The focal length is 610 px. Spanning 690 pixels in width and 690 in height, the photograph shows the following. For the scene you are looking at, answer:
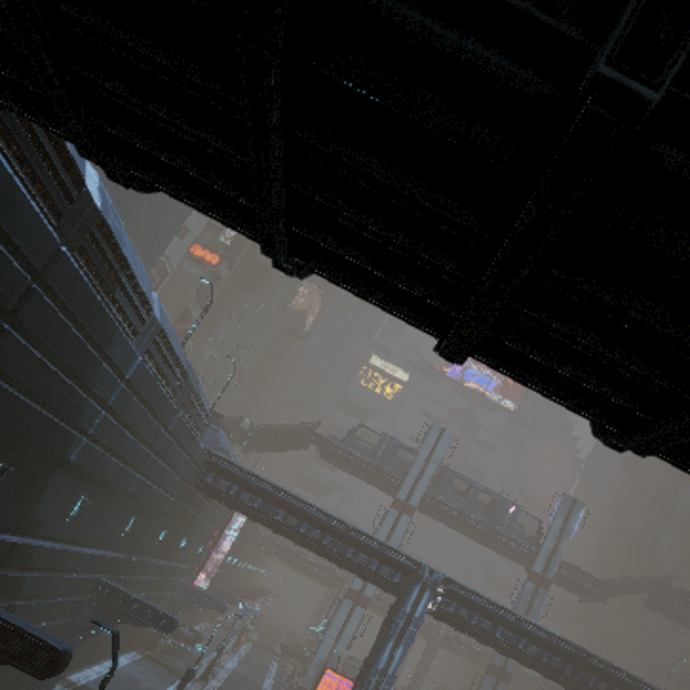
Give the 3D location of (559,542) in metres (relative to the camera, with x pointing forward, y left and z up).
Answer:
(53.04, -19.96, -18.38)

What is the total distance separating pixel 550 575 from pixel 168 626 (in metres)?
39.8

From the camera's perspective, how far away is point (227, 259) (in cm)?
7079

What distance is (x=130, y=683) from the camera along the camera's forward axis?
2956 centimetres

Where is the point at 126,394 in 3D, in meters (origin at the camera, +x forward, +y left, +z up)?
(18.46, 6.45, -1.61)

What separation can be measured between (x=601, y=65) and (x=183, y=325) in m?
68.3

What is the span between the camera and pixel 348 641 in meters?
48.6

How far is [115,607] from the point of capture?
23.2 m

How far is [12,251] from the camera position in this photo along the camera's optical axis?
11.7 meters

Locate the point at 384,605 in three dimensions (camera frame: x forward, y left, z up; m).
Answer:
(74.93, -5.31, -34.24)

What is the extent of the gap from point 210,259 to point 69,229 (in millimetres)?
54499

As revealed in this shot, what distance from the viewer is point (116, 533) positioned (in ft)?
78.6

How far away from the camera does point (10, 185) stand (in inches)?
424

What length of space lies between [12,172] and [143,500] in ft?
54.9

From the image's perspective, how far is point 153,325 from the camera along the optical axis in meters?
19.2

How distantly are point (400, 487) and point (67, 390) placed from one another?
42.5 metres

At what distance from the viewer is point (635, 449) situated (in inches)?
148

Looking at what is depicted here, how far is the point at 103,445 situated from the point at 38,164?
9.45 metres
